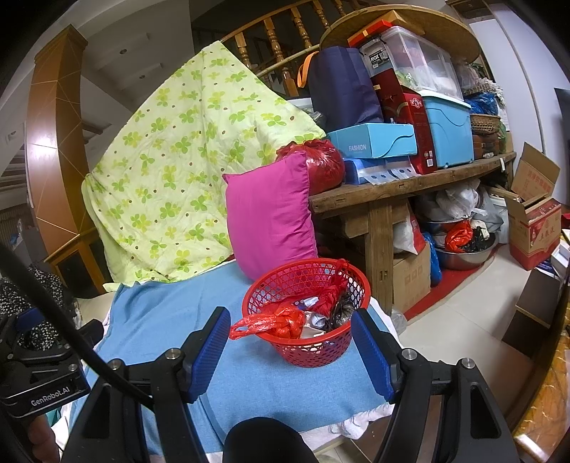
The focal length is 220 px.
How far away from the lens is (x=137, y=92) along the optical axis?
7.406 feet

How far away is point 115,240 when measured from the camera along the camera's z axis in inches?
38.68

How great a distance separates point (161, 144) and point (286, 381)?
1360mm

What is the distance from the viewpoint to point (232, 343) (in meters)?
0.504

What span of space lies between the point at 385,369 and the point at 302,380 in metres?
0.361

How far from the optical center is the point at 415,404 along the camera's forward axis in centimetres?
5.5

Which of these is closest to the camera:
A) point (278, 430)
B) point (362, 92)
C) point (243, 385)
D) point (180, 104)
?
point (278, 430)

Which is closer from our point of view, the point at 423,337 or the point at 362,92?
the point at 362,92

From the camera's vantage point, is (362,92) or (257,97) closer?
(362,92)

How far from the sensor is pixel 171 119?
1022mm

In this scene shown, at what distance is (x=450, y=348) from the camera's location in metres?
0.683

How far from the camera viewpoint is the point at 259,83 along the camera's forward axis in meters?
0.887

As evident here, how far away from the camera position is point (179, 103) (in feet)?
3.305

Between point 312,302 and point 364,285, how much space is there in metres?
0.107

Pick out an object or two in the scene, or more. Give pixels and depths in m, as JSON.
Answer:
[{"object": "round red plastic lattice basket", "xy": [305, 313], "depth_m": 0.388}, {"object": "rough wooden bench", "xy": [392, 188], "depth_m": 0.612}, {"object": "knotted red plastic bag", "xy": [274, 323], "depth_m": 0.353}]

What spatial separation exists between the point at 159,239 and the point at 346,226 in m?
1.029

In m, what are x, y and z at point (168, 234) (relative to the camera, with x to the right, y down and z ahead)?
(-0.696, -0.095, 1.135)

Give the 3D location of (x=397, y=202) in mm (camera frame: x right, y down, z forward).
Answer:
(379, -169, 680)
